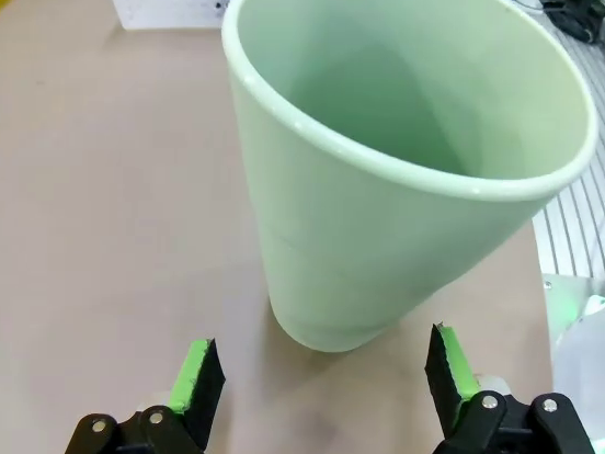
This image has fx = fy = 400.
Checking: how far is the spot at column 285, row 77 from my camera right now (centimetres)? Don't use digits.
eleven centimetres
Checking: how far is the spot at column 89, row 336 from my camera right now (centimetres)? Don't use digits.
nineteen centimetres
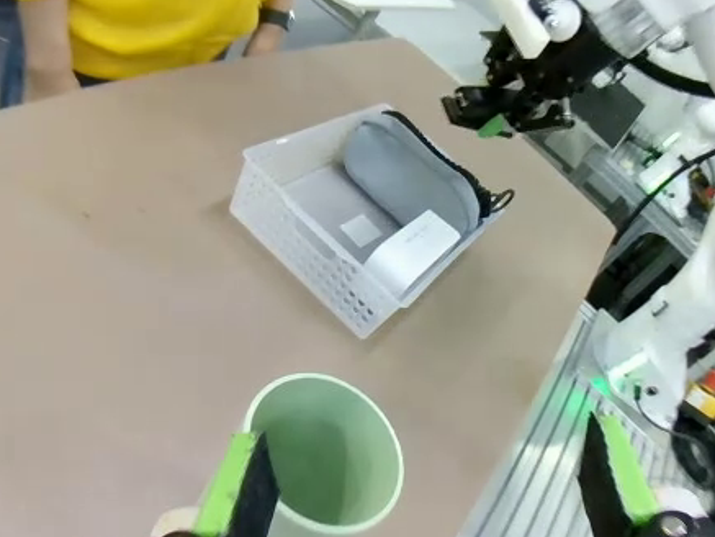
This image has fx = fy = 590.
Checking: how far is the spot at column 131, row 408 from my camera right now (centimetres)? Don't use digits.
forty-one centimetres
Checking: how far is the spot at column 476, row 419 from my camera right now (centimetres)? Don't use digits.
fifty-eight centimetres
